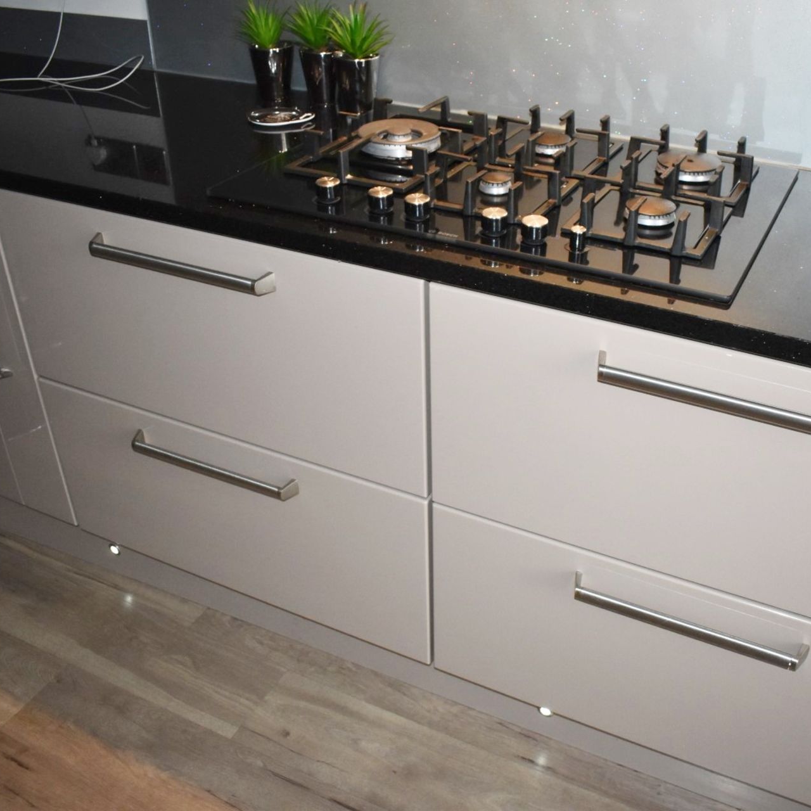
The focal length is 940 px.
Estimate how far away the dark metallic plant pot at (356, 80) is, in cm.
167.4
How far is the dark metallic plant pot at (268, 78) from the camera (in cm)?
173.6
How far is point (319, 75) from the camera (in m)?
1.698
